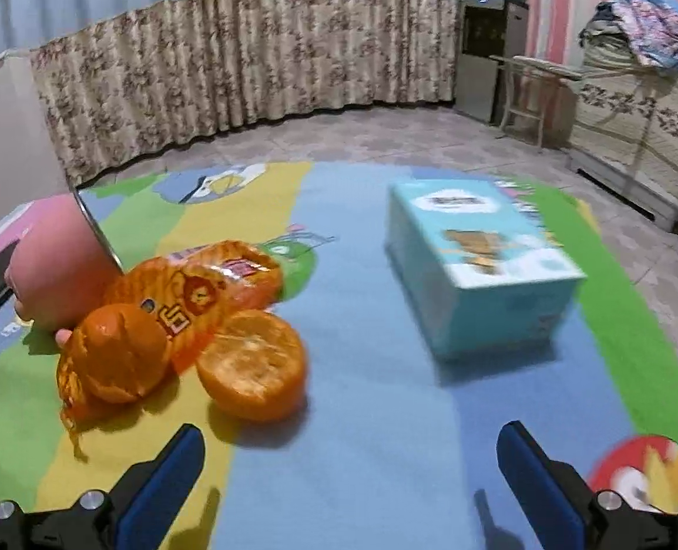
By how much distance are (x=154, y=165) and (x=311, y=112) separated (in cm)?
115.1

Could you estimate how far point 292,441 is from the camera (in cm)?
13.4

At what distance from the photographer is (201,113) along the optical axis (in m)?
1.909

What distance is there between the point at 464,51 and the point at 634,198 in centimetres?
160.8

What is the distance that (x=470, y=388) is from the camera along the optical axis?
0.151 meters

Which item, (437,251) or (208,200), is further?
(208,200)

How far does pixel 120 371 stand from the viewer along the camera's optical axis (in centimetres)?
13.0

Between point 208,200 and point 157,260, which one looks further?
point 208,200

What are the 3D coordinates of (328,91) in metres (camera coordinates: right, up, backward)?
(-0.079, 1.252, -2.233)

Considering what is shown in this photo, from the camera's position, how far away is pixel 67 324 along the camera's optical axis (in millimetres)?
172

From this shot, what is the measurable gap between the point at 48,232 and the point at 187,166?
1759mm

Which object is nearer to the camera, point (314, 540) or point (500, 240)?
point (314, 540)

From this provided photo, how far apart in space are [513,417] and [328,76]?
8.088 ft

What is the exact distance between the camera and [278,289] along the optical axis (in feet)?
0.645

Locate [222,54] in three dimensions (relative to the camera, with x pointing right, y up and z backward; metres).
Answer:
(-0.669, 1.301, -1.745)

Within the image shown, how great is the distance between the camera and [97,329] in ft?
0.418

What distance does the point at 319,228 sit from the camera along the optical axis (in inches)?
10.03
